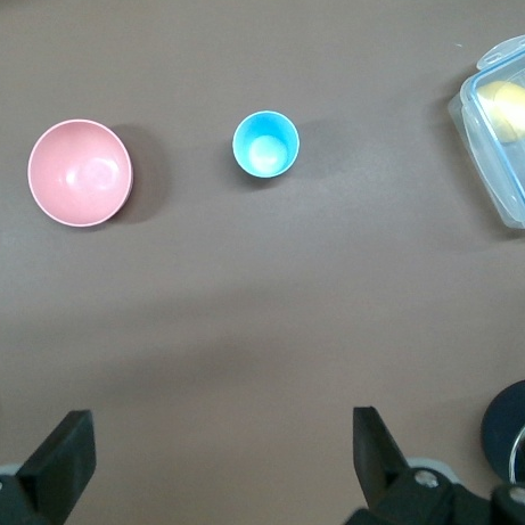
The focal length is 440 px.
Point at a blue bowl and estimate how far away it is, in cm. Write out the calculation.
Position in the image: (265, 144)
Edges: (265, 111), (265, 177)
Size in the image = 177 - 111 = 66 px
Actual size ≈ 8.7 cm
Distance = focal length * actual size / size in the image = 440 * 8.7 / 66 = 58.0 cm
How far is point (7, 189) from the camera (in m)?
0.61
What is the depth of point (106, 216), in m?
0.57
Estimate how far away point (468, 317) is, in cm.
58.3
